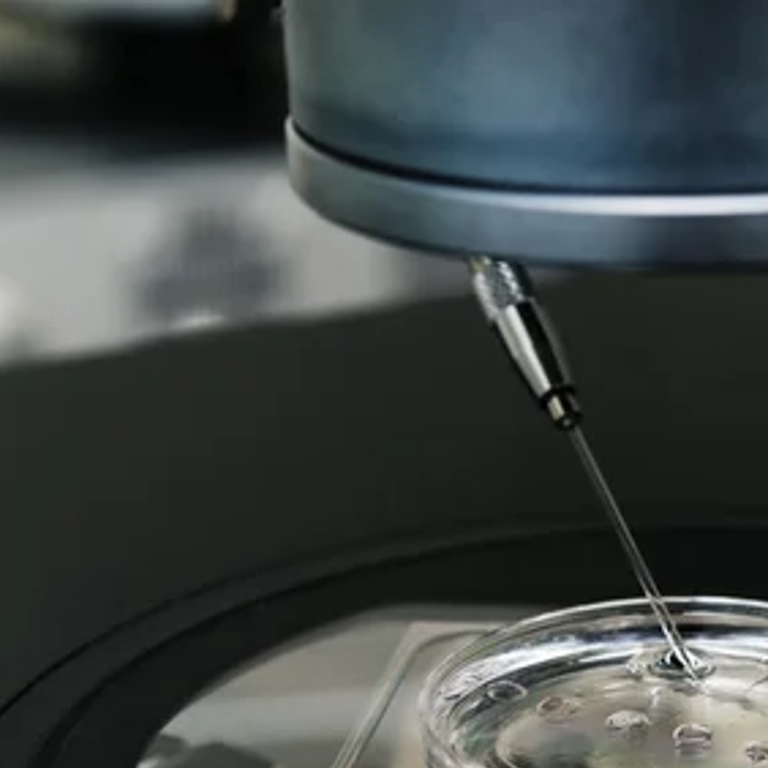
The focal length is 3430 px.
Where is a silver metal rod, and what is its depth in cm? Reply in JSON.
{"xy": [633, 551], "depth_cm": 40.0}
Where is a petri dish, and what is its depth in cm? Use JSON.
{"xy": [671, 742], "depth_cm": 38.2}
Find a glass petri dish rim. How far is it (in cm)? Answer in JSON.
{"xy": [684, 619], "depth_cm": 40.2}
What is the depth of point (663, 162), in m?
0.32
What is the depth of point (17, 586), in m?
0.42
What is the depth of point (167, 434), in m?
0.47
